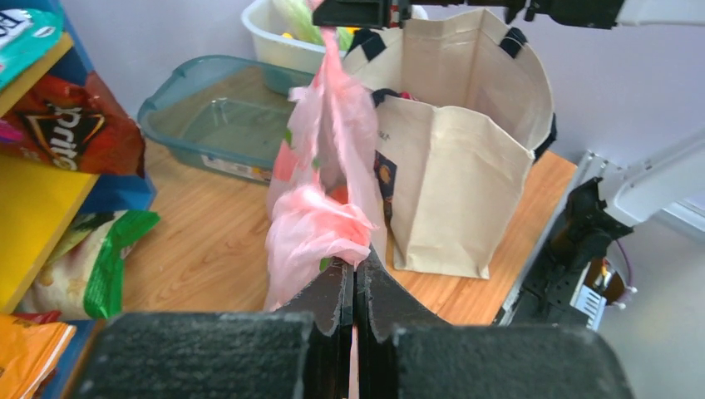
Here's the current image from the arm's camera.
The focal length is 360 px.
In this image, point (x=641, y=277) is behind point (x=329, y=273) by roughly 48.7 centimeters.
Of point (x=647, y=140) and point (x=504, y=196), the lower depth value goes to point (x=504, y=196).
Point (x=315, y=64) appears at a camera distance of 65.2 centimeters.
Checking point (x=465, y=252) against point (x=27, y=121), the one with less depth is point (x=27, y=121).
In the real scene, point (x=504, y=196) and point (x=647, y=140) are separated by 47.7 centimeters, point to point.
The Euclidean distance from point (x=465, y=252) to point (x=27, y=121) measures 55.0 centimeters.
The actual distance between point (x=641, y=277) and point (x=329, y=273) is close to 69.0 centimeters.
